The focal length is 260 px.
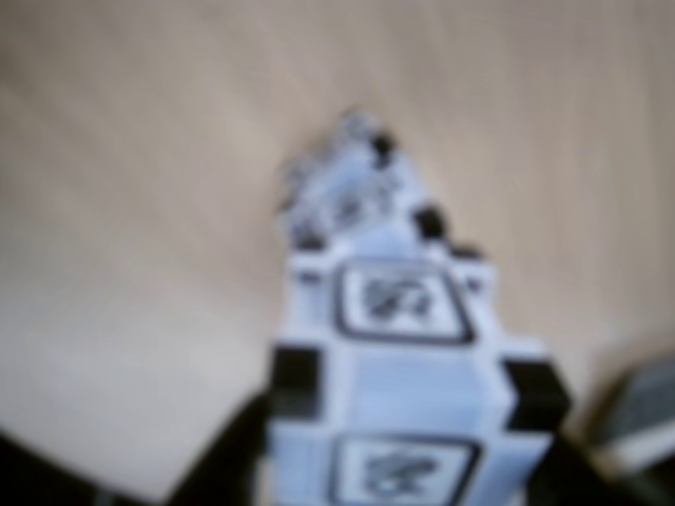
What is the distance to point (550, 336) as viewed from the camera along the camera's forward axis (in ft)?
0.649

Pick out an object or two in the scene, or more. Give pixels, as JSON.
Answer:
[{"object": "top cube", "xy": [406, 359]}, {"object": "desk", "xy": [138, 211]}]
